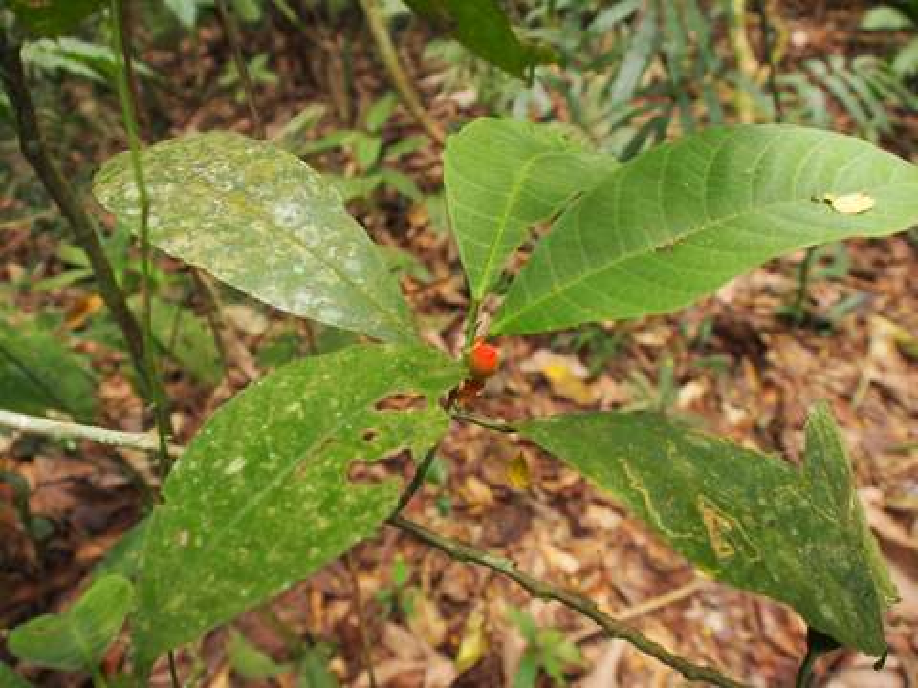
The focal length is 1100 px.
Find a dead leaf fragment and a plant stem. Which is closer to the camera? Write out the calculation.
Dead leaf fragment: at (471, 643), depth ≈ 74.6 cm
Plant stem: at (802, 287), depth ≈ 92.7 cm
Depths: 74.6 < 92.7
Closer: dead leaf fragment
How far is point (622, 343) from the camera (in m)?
0.943
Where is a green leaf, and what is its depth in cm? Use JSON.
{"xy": [743, 511], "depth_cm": 40.3}
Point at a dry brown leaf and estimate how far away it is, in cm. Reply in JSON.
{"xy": [563, 375], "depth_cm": 91.8}
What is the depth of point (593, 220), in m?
0.439
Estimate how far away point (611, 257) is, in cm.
43.5
